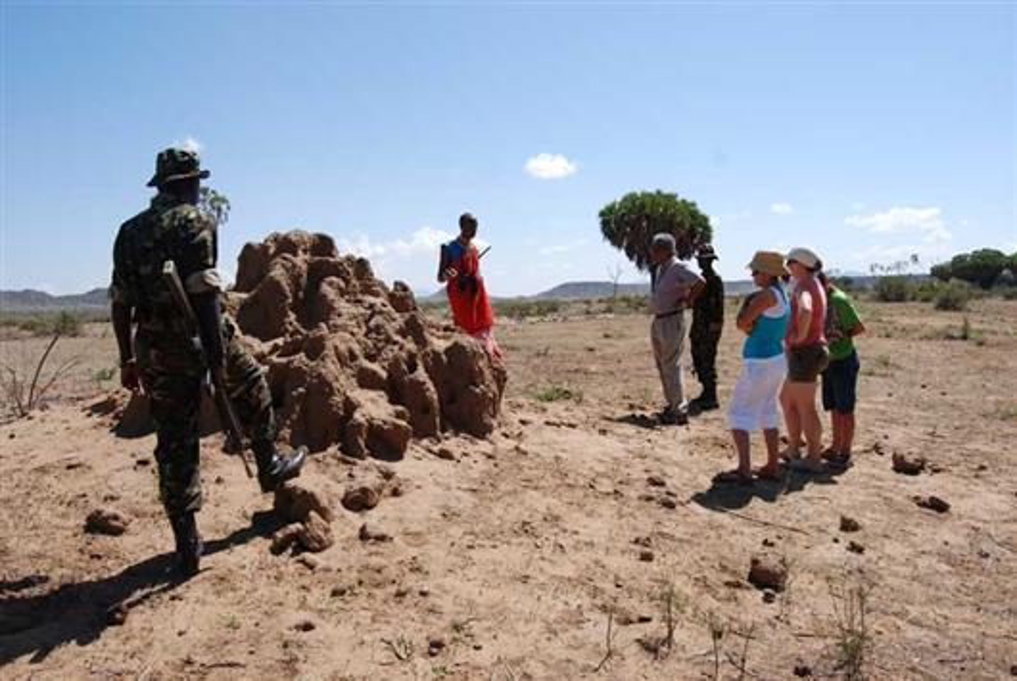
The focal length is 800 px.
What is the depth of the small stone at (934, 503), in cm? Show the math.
Endpoints: (914, 497), (950, 509)
Actual size ~ 25.4 cm
Size in the image = sqrt((950 - 914)**2 + (509 - 497)**2) = 38 px
Depth = focal length * actual size / size in the image = 800 * 25.4 / 38 = 534.7 cm
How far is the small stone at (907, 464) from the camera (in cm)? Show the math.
Endpoints: (891, 461), (926, 468)
Actual size ~ 27.9 cm
Size in the image = sqrt((926 - 891)**2 + (468 - 461)**2) = 36 px
Depth = focal length * actual size / size in the image = 800 * 27.9 / 36 = 620.0 cm
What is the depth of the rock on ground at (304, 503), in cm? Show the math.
Endpoints: (273, 499), (336, 499)
Actual size ~ 33.8 cm
Size in the image = 336 - 273 = 63 px
Depth = focal length * actual size / size in the image = 800 * 33.8 / 63 = 429.2 cm
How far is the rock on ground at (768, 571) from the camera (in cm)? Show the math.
Endpoints: (747, 573), (788, 573)
Actual size ~ 20.9 cm
Size in the image = 788 - 747 = 41 px
Depth = focal length * actual size / size in the image = 800 * 20.9 / 41 = 407.8 cm
